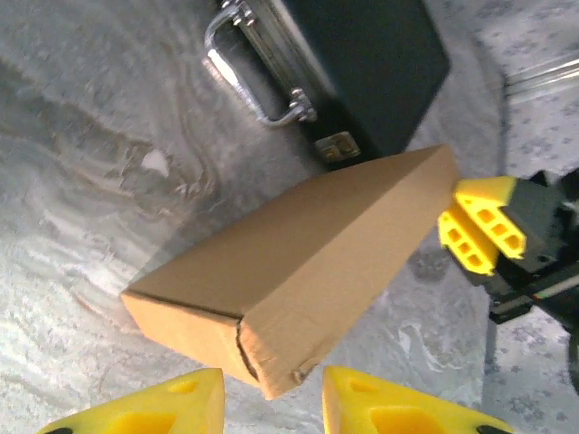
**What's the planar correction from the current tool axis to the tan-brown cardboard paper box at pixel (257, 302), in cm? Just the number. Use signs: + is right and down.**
[-0.5, 2.0]

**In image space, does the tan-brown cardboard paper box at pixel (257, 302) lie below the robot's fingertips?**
no

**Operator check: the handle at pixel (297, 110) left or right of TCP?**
right

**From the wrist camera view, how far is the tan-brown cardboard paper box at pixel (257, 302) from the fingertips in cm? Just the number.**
6.8

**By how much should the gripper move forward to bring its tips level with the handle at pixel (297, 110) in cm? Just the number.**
29.2

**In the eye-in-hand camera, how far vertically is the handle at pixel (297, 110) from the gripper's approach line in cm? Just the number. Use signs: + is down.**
-2.6

